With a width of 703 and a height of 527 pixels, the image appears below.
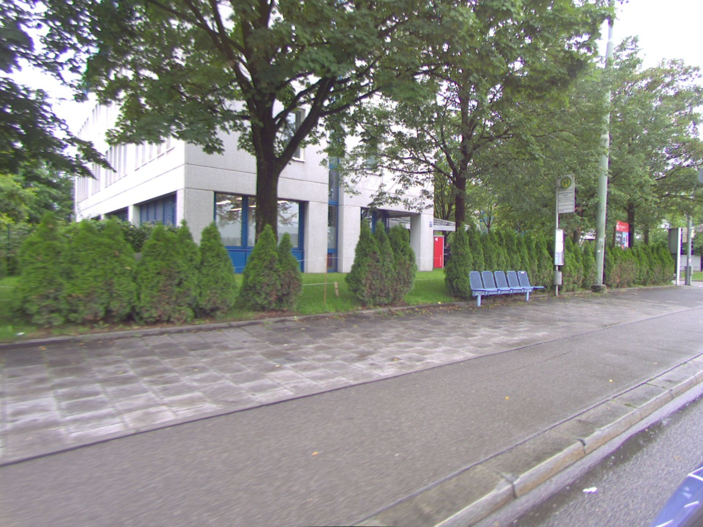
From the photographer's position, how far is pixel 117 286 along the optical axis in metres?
5.75

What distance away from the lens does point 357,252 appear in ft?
27.9

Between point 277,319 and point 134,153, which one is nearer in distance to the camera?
point 277,319

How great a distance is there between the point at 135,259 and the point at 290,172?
1162 centimetres

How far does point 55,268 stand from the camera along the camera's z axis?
537 cm

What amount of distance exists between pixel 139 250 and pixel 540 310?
835cm

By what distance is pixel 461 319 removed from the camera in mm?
8251

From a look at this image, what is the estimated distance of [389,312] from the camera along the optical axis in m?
8.52

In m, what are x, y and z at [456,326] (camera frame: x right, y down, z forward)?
(1.85, 1.07, 7.67)

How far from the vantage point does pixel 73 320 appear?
5761 millimetres

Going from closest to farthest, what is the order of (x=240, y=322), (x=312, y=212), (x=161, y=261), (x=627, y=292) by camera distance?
1. (x=161, y=261)
2. (x=240, y=322)
3. (x=627, y=292)
4. (x=312, y=212)

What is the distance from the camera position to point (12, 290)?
5199mm

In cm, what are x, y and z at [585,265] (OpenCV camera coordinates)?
(779, 4, 1449)

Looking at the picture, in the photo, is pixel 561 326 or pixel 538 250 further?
pixel 538 250

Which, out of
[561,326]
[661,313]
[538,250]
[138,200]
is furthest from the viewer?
[138,200]

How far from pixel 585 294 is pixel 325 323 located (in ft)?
32.5

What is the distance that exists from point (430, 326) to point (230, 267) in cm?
347

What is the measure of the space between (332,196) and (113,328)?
13834 mm

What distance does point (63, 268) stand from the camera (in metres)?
5.43

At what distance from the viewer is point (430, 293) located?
10.2m

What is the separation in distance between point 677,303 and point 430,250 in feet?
37.2

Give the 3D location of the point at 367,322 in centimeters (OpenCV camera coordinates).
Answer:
(29, 97, 758)

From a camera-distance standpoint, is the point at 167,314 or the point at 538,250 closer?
the point at 167,314
